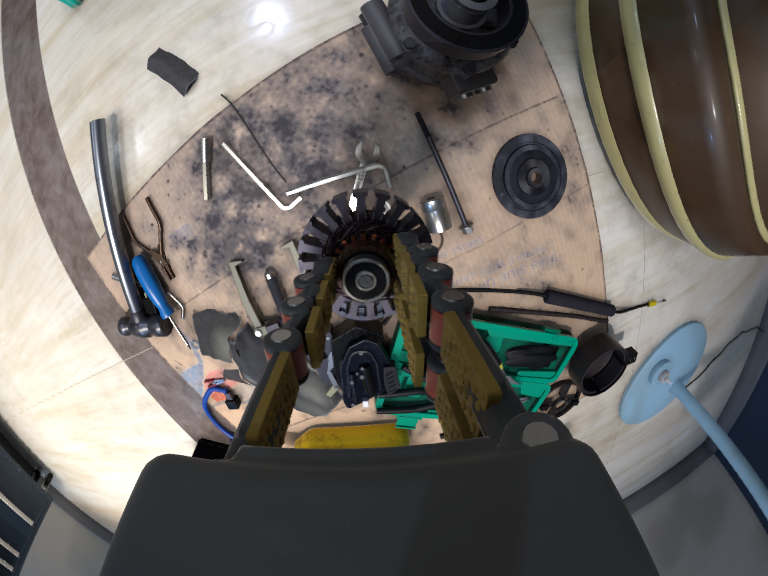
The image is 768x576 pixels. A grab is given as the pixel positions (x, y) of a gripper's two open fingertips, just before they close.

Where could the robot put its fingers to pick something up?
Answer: [[130, 243], [168, 214]]

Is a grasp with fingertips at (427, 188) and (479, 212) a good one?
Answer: Yes

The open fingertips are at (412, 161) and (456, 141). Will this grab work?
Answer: Yes

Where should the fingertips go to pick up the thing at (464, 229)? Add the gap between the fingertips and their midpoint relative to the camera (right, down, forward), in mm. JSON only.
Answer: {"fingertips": [[435, 187], [458, 176]], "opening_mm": 30, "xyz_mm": [72, -122, 343]}

